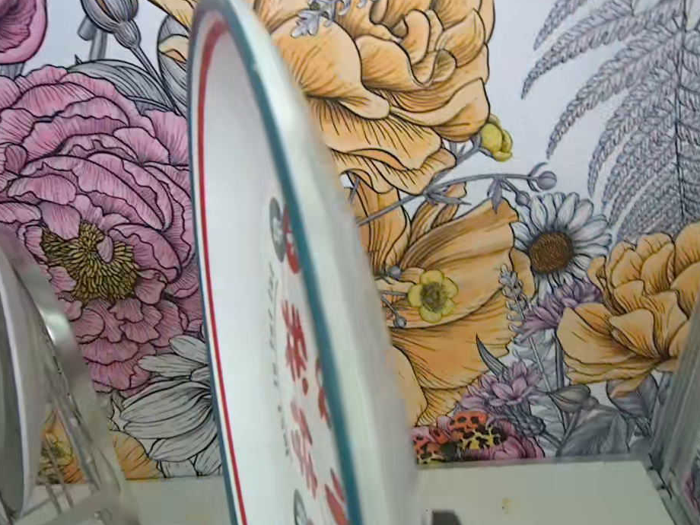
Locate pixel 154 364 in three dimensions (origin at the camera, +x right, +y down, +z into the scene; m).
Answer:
(-0.229, 0.113, 0.656)

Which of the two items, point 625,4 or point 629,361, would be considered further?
point 629,361

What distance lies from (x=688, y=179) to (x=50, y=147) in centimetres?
66.2

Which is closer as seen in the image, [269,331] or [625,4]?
[269,331]

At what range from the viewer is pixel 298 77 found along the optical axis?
49.5cm

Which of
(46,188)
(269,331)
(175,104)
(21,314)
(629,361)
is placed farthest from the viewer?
(629,361)

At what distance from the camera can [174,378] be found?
2.181 feet

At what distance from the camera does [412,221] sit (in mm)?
556

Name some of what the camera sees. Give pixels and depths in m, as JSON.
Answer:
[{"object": "held plate", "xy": [266, 320], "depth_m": 0.196}]

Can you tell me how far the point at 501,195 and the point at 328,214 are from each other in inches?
19.51

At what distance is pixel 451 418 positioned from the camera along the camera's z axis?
0.69 m

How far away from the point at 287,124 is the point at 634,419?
759mm

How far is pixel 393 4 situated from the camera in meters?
0.46

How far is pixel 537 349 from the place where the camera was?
0.63m

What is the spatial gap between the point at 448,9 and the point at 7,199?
47.6 cm

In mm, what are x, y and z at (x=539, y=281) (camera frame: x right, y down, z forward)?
(227, 22, 584)

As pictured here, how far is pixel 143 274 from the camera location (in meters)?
0.60

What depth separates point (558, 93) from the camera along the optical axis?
0.48 metres
